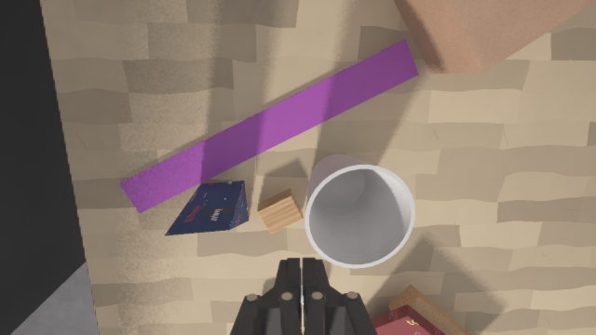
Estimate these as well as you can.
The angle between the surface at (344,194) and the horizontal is 0 deg.
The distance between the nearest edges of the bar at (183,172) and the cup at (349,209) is 1.2 inches.
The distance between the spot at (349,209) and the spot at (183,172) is 6.2 inches.
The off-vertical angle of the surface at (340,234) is 8 deg.
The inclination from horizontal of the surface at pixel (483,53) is 0 deg.
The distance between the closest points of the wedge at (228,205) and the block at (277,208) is 0.4 inches.
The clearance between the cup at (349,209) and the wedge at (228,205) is 1.9 inches.
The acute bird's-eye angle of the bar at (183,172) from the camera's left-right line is 26 deg.
